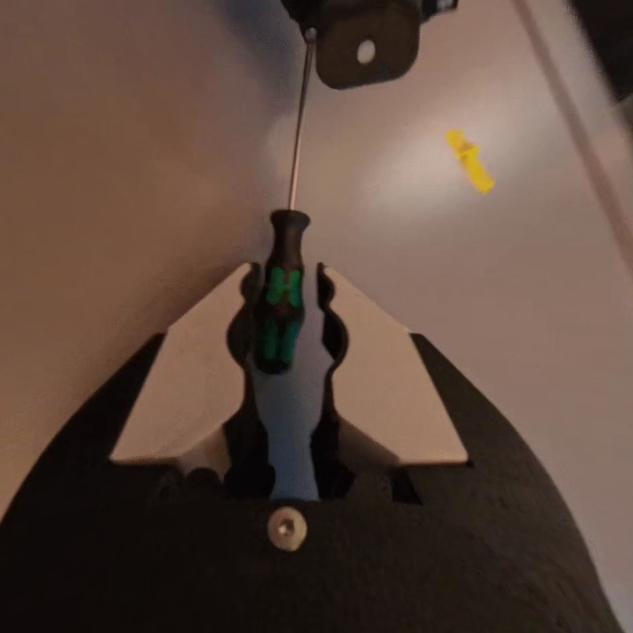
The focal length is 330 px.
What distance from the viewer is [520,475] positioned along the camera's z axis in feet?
0.213

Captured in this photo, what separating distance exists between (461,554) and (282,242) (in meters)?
0.110

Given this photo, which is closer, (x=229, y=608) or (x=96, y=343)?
(x=229, y=608)

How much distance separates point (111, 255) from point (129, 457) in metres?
0.091

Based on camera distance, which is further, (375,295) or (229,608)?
(375,295)

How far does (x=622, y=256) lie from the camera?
38.1cm

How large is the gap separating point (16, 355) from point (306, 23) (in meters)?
0.167

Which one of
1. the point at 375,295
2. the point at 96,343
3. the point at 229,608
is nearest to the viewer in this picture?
the point at 229,608

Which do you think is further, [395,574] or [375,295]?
[375,295]

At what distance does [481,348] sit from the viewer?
225mm

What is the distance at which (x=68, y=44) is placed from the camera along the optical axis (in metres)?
0.129

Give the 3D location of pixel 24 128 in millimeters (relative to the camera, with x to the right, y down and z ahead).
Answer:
(-113, -73, 114)

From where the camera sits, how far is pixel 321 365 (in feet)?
0.527

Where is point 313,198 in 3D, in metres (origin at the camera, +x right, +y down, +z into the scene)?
(-0.003, -0.067, 0.180)

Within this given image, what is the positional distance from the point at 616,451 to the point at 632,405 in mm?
60

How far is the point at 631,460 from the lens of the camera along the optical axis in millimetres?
291

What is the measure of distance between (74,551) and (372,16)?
0.510 feet

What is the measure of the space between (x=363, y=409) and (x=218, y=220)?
0.373ft

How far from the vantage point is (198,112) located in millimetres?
154

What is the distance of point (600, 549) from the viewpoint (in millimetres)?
243

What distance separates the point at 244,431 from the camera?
0.237 ft

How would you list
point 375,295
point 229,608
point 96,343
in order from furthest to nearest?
point 375,295, point 96,343, point 229,608

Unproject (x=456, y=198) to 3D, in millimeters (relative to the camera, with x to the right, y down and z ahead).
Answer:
(102, -89, 249)
